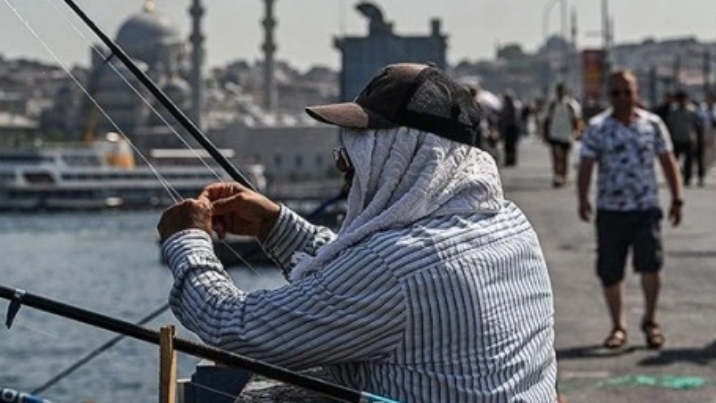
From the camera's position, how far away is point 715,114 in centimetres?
4444

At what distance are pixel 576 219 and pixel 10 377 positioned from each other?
11.9 m

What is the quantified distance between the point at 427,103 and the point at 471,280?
1.15 ft

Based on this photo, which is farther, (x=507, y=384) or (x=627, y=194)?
(x=627, y=194)

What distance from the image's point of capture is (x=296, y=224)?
522cm

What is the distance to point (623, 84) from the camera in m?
13.5

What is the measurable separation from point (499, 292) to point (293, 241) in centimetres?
103

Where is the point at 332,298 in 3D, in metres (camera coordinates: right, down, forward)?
(-0.05, 0.18, 4.20)

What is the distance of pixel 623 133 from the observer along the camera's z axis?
13.5 metres

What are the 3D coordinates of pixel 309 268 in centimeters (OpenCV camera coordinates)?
(-9, 13, 437)

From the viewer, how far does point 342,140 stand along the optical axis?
14.3 feet

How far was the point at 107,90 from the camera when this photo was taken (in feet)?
29.3

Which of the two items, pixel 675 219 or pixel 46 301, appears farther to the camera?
pixel 675 219

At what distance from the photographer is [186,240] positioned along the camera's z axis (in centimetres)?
456

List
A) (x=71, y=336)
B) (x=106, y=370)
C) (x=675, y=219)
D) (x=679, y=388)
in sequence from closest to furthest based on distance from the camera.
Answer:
(x=679, y=388)
(x=675, y=219)
(x=106, y=370)
(x=71, y=336)

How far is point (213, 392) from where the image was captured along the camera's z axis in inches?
194

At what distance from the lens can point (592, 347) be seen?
13374 millimetres

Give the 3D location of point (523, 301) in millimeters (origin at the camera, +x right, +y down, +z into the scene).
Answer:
(313, 189, 4367)

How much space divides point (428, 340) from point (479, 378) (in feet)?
0.41

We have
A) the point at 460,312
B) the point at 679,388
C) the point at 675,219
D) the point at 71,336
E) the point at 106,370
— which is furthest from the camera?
the point at 71,336

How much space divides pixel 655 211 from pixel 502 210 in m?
9.18

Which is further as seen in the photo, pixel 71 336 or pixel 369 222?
pixel 71 336

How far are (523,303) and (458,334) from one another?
0.23 metres
